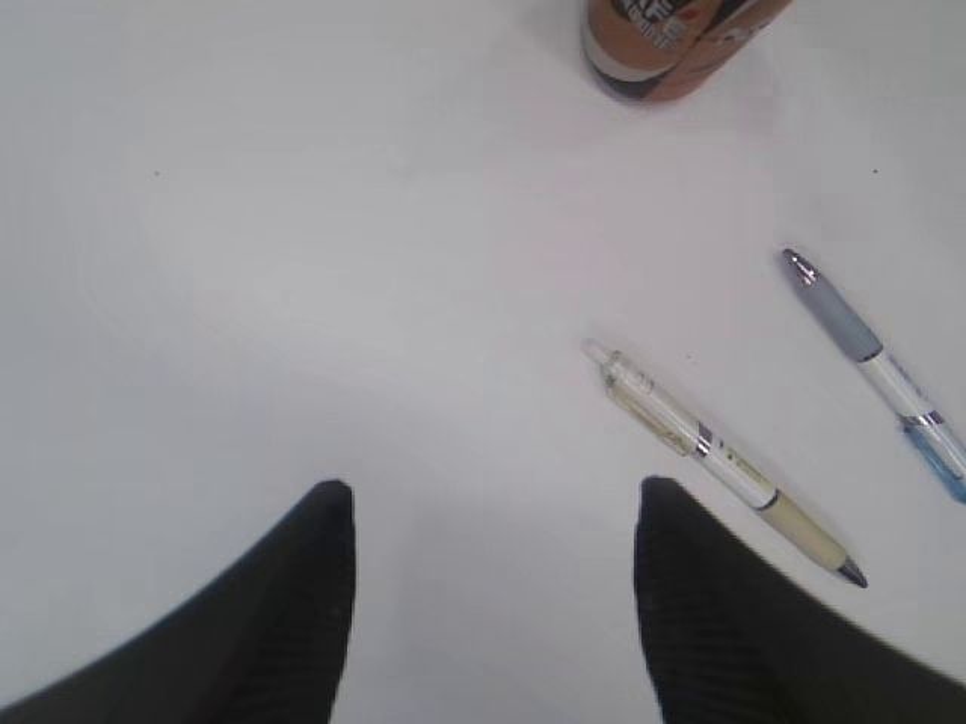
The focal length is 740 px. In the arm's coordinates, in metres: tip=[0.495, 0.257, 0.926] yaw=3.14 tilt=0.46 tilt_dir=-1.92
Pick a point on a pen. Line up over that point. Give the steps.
Pen: at (628, 385)
Going straight down, the gripper lands at: (419, 449)
Error right in the image ≈ 0.080 m
Error up in the image ≈ 0.025 m
Image right, in the arm's axes = (cos(yaw), sin(yaw)) = (cos(3.14), sin(3.14)) = (-1.000, 0.002)
Image up, in the arm's axes = (-sin(yaw), cos(yaw)) = (-0.002, -1.000)
Move = error right * image right + error up * image up = 0.080 * (-1.000, 0.002) + 0.025 * (-0.002, -1.000) = (-0.080, -0.025) m
Goal = tip + move = (0.495, 0.257) + (-0.080, -0.025) = (0.415, 0.232) m
Length of the move = sqrt((-0.080)^2 + (-0.025)^2) = 0.084 m
Already lined up (within 0.02 m)? 0.084 >= 0.02, so no
